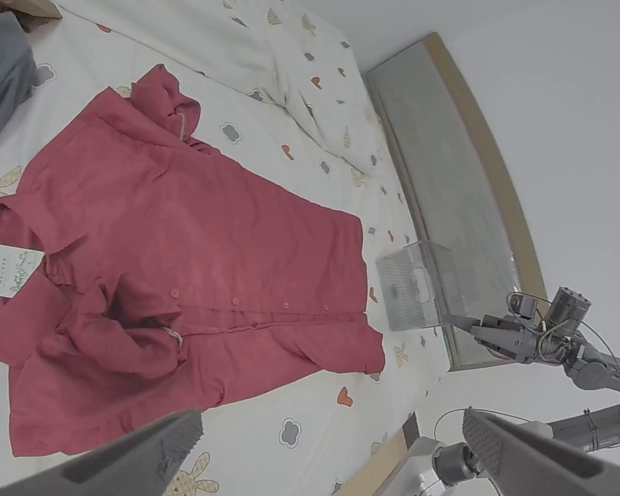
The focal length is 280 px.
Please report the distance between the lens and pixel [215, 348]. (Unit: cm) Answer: I'd say 35.1 cm.
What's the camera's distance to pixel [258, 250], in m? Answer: 0.465 m or so.
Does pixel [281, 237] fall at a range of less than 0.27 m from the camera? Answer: No.
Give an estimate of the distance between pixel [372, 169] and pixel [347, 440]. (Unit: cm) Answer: Roughly 73.7 cm.
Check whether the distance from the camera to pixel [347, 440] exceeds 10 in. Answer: Yes.
